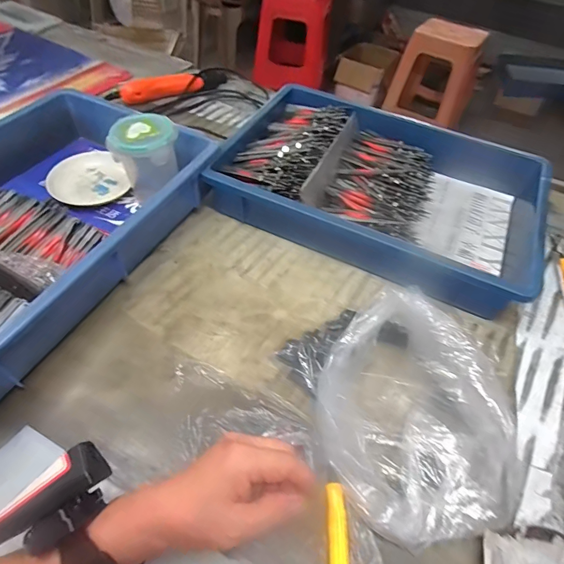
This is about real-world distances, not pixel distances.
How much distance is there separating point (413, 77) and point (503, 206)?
5.484 ft

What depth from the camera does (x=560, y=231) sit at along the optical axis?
0.569 meters

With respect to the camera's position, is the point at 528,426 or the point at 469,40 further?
the point at 469,40

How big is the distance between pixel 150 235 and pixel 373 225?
0.279 m

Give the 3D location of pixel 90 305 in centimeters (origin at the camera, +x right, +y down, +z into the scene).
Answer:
(-21.3, 2.6, 42.1)

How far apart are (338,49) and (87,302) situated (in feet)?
7.227

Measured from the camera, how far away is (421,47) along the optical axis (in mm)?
1617

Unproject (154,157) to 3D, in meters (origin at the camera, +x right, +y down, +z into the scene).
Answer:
(-0.156, -0.152, 0.462)

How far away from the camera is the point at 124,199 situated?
1.773 feet

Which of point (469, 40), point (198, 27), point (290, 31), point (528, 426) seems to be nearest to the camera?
point (528, 426)

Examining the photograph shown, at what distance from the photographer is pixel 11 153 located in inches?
20.89

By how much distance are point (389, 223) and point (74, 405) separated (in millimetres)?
411

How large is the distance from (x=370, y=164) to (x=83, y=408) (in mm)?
461

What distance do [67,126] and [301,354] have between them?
512mm

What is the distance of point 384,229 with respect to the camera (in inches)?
19.19

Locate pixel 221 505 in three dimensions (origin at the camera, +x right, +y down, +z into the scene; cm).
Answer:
(-3.9, 14.5, 24.4)

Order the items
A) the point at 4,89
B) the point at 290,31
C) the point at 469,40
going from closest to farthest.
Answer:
the point at 4,89
the point at 469,40
the point at 290,31

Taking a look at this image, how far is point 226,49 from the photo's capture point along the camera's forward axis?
1970mm

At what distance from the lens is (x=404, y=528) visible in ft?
0.985

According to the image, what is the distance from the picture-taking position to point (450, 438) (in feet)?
1.163

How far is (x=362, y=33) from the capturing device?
2.190 metres

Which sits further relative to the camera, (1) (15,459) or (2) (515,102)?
(2) (515,102)

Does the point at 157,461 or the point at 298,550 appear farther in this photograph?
the point at 157,461
